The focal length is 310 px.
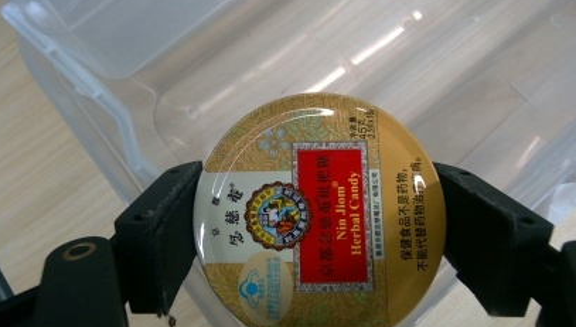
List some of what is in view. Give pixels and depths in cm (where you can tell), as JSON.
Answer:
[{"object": "candy tin", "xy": [320, 211], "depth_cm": 8.0}, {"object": "clear plastic box", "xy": [447, 77]}]

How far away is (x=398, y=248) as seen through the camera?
7.9 centimetres

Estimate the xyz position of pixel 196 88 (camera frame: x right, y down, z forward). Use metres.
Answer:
(-0.068, -0.055, 0.225)

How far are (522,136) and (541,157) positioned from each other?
0.060 ft

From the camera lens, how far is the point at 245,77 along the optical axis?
0.23 m

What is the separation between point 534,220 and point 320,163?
1.93 inches

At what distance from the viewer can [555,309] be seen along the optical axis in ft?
0.20

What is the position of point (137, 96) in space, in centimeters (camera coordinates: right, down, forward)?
(-11.1, -4.9, 22.5)

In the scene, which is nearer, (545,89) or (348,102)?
(348,102)

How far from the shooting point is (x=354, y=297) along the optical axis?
0.08m

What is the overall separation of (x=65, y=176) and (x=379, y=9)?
261 mm

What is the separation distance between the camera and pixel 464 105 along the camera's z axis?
0.22 m

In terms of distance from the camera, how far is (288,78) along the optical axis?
224 mm

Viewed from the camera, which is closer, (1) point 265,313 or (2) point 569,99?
(1) point 265,313

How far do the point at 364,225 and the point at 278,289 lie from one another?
0.03 metres

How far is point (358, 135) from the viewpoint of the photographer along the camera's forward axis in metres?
0.08

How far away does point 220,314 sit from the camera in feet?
0.64
